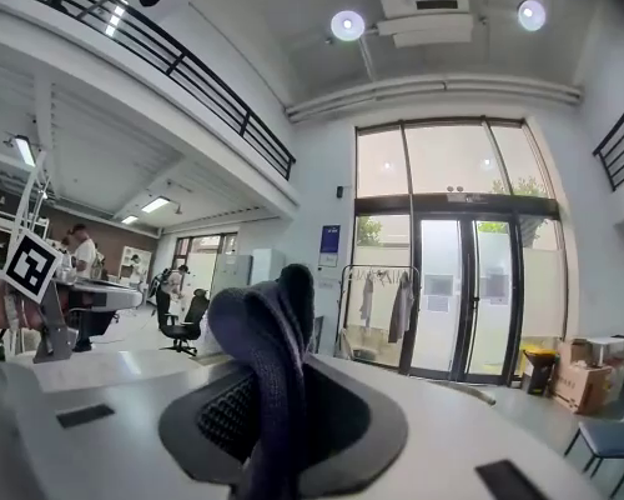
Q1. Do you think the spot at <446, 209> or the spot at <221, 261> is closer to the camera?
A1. the spot at <446, 209>

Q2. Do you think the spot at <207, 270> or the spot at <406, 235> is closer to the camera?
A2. the spot at <406, 235>

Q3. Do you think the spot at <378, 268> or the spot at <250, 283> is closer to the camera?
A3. the spot at <378, 268>

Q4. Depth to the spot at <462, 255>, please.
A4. approximately 2.29 m

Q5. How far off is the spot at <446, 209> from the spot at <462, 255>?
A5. approximately 0.68 m

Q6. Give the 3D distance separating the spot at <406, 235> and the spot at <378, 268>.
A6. approximately 0.70 m

